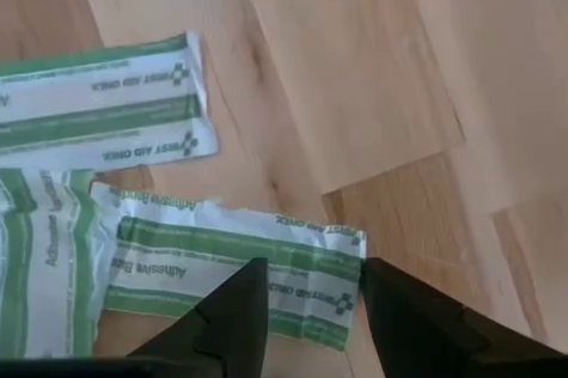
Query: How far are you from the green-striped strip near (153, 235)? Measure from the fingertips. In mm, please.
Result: 49 mm.
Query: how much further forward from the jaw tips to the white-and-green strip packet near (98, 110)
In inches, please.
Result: 0.6 in.
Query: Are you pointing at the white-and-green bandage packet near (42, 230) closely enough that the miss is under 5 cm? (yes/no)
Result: No.
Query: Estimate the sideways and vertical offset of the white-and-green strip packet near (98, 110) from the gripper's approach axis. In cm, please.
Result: Left 6.4 cm / up 4.3 cm.
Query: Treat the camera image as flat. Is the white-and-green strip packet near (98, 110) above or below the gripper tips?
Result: Above.
